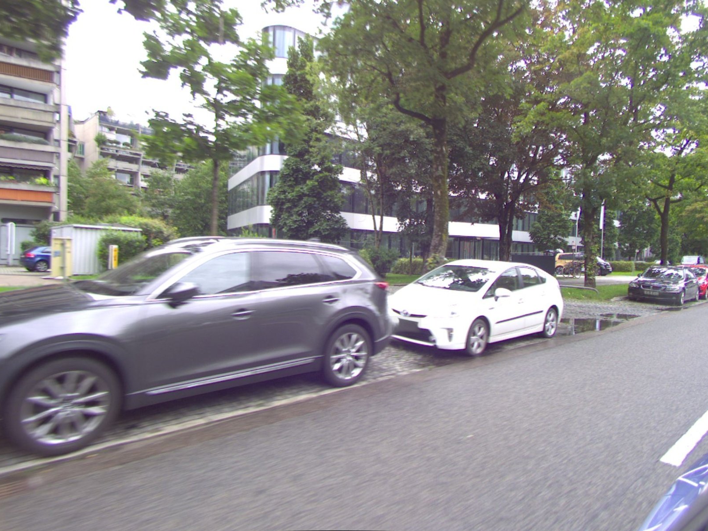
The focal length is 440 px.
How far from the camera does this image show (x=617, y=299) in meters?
17.0

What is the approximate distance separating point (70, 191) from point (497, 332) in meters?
41.3

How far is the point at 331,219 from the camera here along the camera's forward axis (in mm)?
26353

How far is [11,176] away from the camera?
29.0 meters

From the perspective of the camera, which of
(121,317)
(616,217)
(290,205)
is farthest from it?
(616,217)

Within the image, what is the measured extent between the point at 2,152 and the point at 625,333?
3654cm

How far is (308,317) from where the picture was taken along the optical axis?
484cm

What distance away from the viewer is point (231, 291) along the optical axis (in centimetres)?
435

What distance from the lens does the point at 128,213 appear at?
25.0 m

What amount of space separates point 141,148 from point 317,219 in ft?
64.4

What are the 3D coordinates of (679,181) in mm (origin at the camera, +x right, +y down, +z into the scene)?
(19755, -4933, 27363)

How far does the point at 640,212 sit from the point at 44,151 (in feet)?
227

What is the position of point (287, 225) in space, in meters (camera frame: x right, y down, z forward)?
(-3.68, -2.14, 24.23)

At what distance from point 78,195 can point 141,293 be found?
41890mm

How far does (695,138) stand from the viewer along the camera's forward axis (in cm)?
2182

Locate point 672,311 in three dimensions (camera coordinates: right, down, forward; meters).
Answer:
(9.93, 1.37, 14.06)

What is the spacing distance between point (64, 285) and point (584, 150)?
63.3 ft

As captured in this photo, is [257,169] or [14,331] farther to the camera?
[257,169]

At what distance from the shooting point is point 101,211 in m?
28.1

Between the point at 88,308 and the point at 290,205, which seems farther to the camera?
the point at 290,205

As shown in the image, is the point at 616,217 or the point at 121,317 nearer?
the point at 121,317

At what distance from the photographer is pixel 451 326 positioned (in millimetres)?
6841

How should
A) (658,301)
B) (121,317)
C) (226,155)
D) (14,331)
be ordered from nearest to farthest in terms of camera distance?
(14,331) < (121,317) < (226,155) < (658,301)
